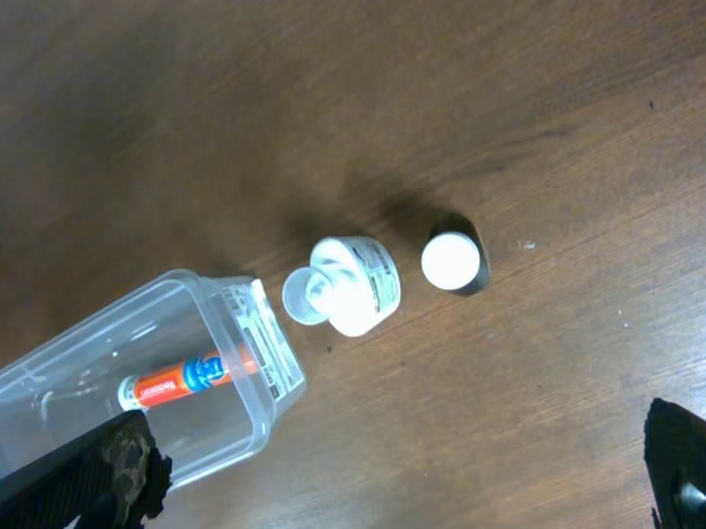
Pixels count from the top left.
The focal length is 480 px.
Input: How far forward along the gripper's axis does the white bottle sit relative to the gripper's fingertips?
Output: 6.7 in.
Input: Is the container at (212, 329) beyond where the jaws end up after a 9.2 in advance along their pointing direction?
Output: No.
Input: Tell me the sideways offset of the container at (212, 329) relative to the end effector.
Output: Left: 4.2 in.
Input: Sideways, where's the white bottle compared to the fingertips?
Output: Left: 0.9 in.
